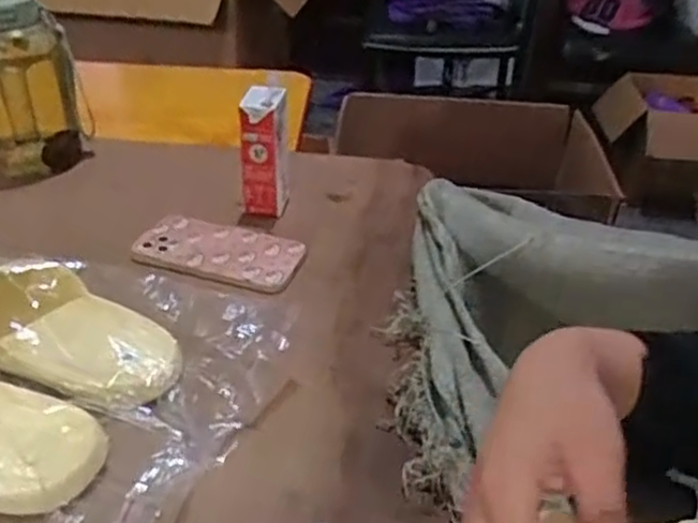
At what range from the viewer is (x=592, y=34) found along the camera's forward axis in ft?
6.55

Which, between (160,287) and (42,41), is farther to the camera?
(42,41)

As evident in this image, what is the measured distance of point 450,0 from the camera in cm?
194.2

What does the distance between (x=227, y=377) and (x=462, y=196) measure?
0.30m

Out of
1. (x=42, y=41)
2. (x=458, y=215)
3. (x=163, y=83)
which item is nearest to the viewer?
(x=458, y=215)

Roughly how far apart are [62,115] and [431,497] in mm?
593

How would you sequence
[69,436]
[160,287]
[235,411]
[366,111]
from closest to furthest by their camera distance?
[69,436]
[235,411]
[160,287]
[366,111]

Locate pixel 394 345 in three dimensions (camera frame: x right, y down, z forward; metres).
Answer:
(0.039, 0.072, 0.621)

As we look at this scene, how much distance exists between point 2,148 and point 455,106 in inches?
29.96

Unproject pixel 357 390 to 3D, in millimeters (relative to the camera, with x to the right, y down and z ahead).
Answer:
(7, 105, 586)

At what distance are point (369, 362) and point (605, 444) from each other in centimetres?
32.3

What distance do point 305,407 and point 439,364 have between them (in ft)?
0.36

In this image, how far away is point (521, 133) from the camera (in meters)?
1.30

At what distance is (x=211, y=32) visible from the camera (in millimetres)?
1671

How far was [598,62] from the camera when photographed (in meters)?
2.04

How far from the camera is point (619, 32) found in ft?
6.92

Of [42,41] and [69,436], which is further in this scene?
[42,41]

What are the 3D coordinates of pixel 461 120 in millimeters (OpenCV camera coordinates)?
(205, -257, 1309)

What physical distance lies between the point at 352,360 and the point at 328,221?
0.780 feet

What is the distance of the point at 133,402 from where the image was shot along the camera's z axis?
540 mm

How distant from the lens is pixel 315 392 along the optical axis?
58.1 cm

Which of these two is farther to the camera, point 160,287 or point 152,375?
point 160,287

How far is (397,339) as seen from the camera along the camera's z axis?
2.041ft
